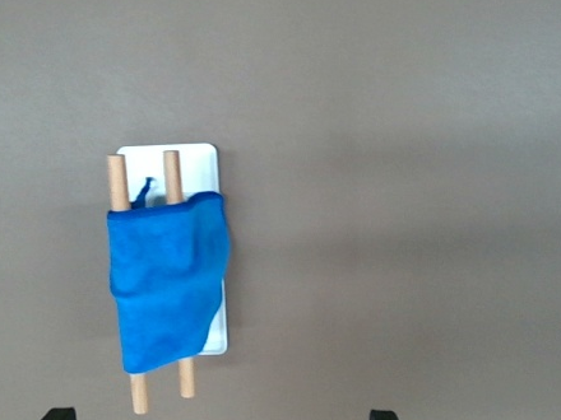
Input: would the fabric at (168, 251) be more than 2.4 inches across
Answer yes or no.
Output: yes
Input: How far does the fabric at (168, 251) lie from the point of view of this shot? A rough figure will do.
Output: about 17 inches
